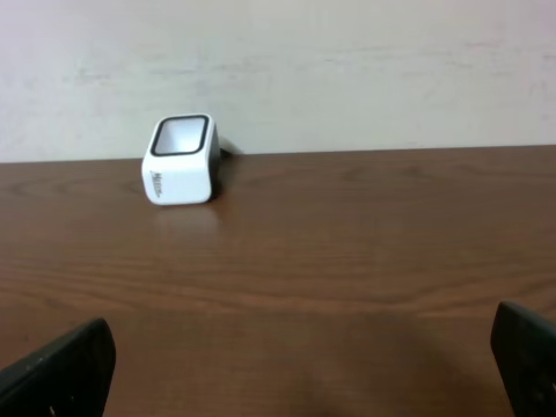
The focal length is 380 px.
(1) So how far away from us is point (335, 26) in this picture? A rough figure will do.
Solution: 51 centimeters, roughly.
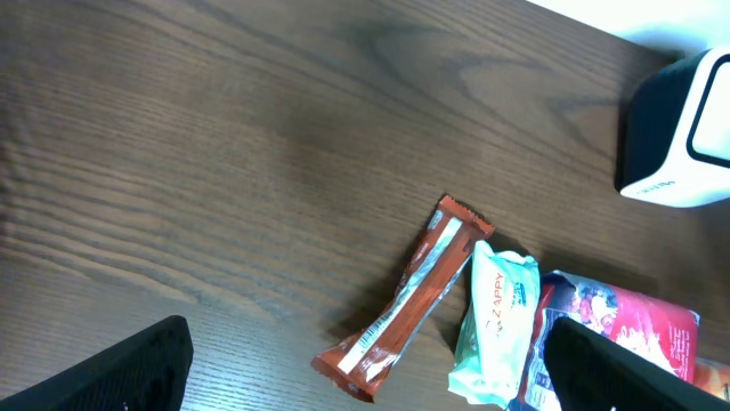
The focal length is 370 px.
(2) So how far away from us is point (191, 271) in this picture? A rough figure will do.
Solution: 28 centimeters, roughly.
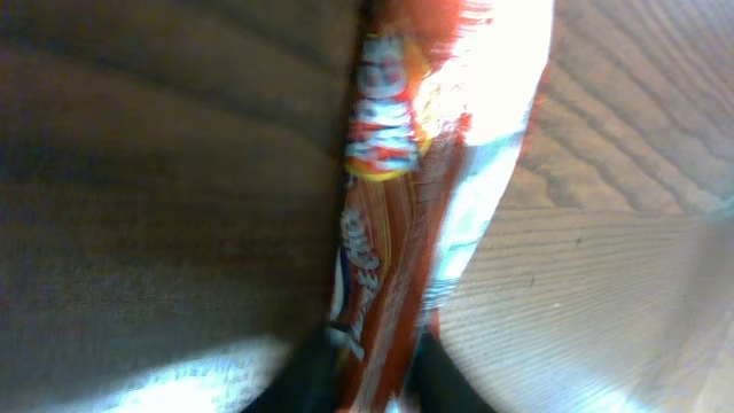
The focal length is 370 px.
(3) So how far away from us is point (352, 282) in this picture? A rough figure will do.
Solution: 8 centimeters, roughly.
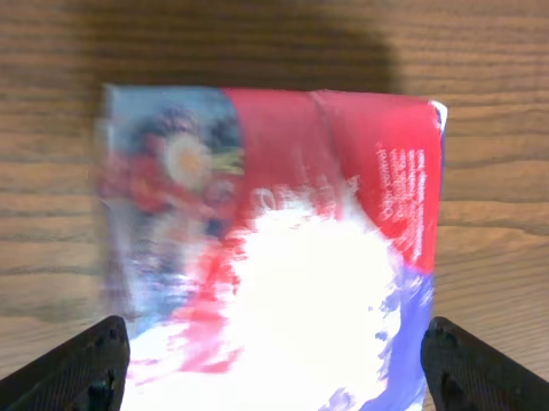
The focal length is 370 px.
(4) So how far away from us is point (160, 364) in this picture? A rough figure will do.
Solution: 12 centimeters, roughly.
